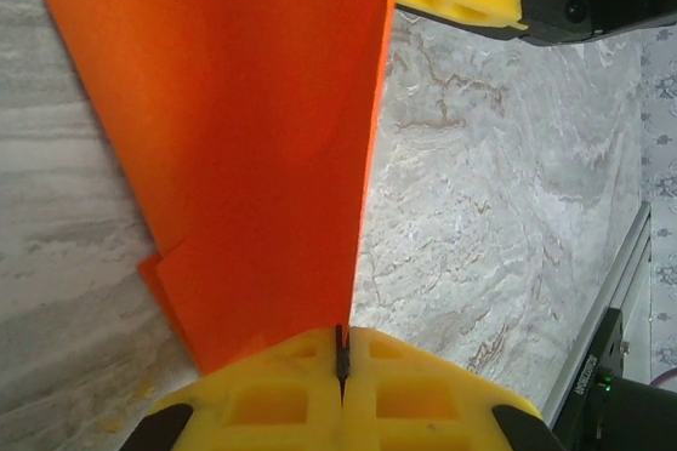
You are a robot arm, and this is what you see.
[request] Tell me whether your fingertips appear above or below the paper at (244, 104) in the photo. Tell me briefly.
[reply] The fingertips appear below the paper at (244, 104) in the photo.
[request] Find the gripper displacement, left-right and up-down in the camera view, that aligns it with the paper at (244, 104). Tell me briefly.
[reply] I'd say 2.0 cm to the left and 4.3 cm up.
